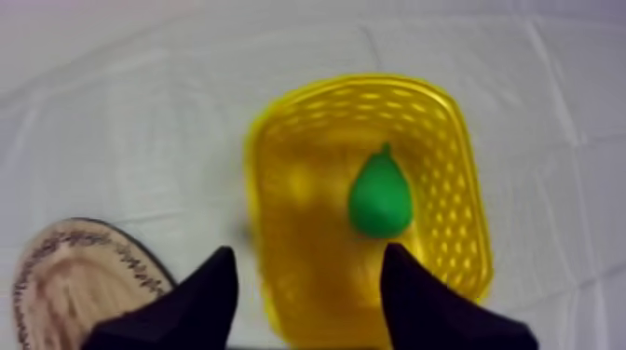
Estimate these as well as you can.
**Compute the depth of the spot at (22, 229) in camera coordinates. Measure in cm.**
about 36.4 cm

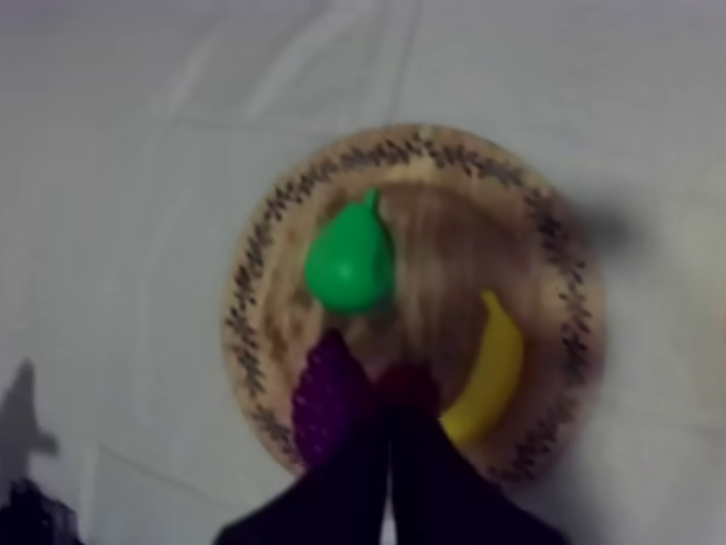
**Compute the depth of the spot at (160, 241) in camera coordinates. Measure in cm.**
about 51.7 cm

